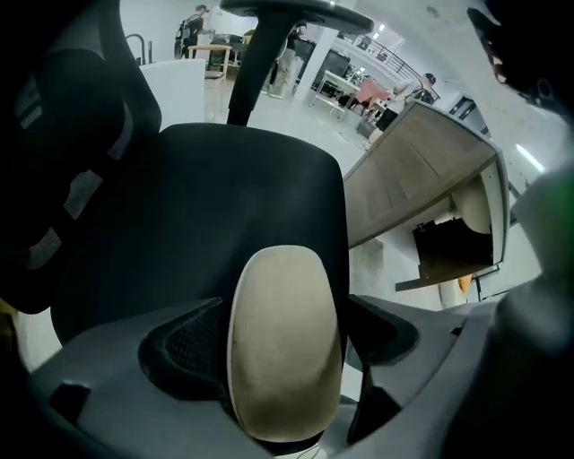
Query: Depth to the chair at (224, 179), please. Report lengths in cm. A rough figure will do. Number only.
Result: 19
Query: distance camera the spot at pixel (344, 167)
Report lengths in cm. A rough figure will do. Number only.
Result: 137
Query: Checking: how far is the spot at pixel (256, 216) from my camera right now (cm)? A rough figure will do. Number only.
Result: 18
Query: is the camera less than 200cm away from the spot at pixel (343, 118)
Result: no
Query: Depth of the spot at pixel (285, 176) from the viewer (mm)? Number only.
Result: 215
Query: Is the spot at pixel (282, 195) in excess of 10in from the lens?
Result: no
